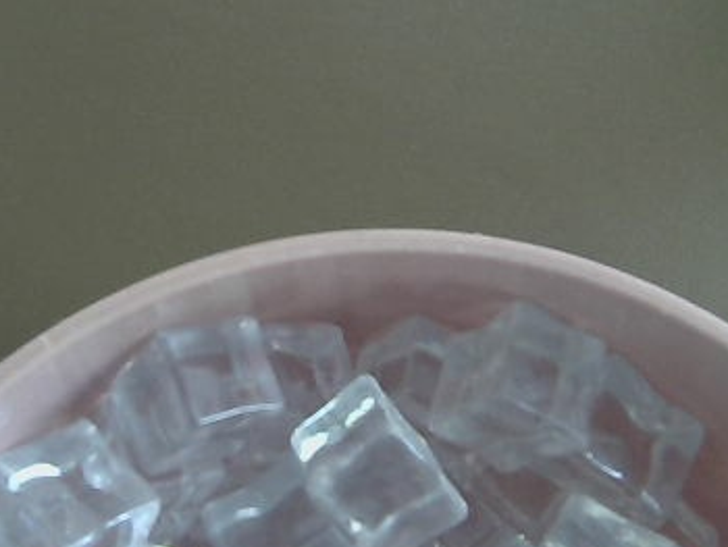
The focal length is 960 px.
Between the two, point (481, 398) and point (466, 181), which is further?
point (466, 181)

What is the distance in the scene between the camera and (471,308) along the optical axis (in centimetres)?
18.3

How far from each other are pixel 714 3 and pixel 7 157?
0.196 meters

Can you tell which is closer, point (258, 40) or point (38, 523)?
point (38, 523)

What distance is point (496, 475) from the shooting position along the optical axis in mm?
191

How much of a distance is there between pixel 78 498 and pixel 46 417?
1.6 cm

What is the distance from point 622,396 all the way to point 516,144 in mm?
94

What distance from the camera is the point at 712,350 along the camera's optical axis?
162 millimetres

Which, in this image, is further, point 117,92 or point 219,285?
point 117,92

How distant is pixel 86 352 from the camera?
0.514 feet

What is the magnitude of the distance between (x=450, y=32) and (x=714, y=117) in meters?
0.075

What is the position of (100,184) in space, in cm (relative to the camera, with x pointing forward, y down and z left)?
(24.6, -2.3, 6.9)

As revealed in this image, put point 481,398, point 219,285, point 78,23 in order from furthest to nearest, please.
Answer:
point 78,23
point 481,398
point 219,285

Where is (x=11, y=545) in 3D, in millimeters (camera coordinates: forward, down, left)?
(171, 49, 63)

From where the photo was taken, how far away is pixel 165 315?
0.161m

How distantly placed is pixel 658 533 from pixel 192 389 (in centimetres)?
9.2

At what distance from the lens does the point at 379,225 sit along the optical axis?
25.4cm

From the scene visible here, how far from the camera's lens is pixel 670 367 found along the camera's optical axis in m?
0.175

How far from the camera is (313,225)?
0.826 feet

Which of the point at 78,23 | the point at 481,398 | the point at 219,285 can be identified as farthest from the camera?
the point at 78,23

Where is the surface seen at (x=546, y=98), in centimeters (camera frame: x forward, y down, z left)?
(26.1, -4.7, -4.9)

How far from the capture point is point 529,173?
260mm

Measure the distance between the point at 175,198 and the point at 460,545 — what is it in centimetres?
11.3
